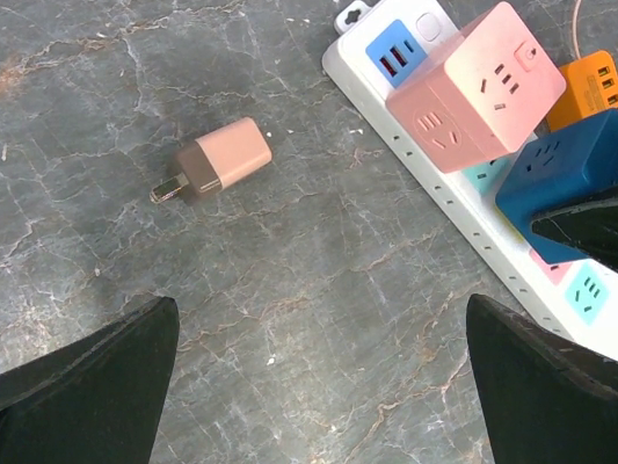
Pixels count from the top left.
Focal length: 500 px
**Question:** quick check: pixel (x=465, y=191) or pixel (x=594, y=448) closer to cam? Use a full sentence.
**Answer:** Looking at pixel (x=465, y=191) and pixel (x=594, y=448), the camera sits closer to pixel (x=594, y=448).

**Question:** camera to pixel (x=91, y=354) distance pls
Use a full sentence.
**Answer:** Pixel (x=91, y=354) lies at roughly 100 mm from the camera.

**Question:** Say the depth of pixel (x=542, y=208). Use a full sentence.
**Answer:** Along the camera's viewing axis, pixel (x=542, y=208) is 272 mm out.

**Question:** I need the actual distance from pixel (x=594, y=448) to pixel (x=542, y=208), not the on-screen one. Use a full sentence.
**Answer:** The distance of pixel (x=594, y=448) from pixel (x=542, y=208) is about 219 mm.

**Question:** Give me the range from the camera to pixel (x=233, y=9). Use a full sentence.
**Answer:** In camera coordinates, pixel (x=233, y=9) has a depth of 296 mm.

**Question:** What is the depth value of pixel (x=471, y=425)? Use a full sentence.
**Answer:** The picture puts pixel (x=471, y=425) at a depth of 336 mm.

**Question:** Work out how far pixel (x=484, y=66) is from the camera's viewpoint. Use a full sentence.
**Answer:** Measured from the camera, pixel (x=484, y=66) is 247 mm away.

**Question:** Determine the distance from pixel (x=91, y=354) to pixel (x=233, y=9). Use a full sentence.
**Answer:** Between pixel (x=91, y=354) and pixel (x=233, y=9), the distance is 249 mm.

